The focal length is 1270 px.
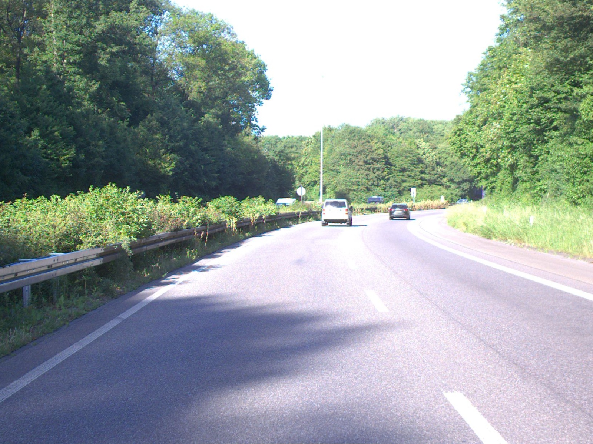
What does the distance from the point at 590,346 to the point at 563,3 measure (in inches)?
1554

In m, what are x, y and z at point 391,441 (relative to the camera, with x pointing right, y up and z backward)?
(0.61, -1.40, -8.16)

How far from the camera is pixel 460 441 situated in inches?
319

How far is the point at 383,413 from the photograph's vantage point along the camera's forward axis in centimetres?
932

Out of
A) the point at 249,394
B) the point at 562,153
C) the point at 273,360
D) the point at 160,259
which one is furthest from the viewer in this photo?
the point at 562,153

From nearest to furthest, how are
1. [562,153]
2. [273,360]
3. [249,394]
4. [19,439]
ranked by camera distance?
[19,439] → [249,394] → [273,360] → [562,153]

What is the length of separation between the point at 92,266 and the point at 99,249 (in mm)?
609

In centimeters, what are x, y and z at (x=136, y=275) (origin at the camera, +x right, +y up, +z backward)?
(-291, -96, -2308)

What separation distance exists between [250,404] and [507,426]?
77.3 inches

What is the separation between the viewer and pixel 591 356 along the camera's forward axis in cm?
1283

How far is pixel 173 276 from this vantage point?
24894 mm

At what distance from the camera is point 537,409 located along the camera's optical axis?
947 centimetres

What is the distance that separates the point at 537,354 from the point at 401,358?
4.87 ft

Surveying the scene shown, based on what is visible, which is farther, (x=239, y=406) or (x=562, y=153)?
(x=562, y=153)

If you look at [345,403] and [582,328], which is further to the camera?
[582,328]

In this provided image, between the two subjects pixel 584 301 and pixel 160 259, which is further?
pixel 160 259

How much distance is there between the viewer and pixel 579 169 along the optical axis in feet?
186

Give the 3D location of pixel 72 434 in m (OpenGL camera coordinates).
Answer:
(-1.48, -1.40, -8.40)

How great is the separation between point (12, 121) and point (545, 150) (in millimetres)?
30439

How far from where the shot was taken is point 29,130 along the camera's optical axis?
7752 centimetres

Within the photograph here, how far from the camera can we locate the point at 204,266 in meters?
28.8

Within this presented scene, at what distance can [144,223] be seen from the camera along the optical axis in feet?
81.7

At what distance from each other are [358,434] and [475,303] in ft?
36.8
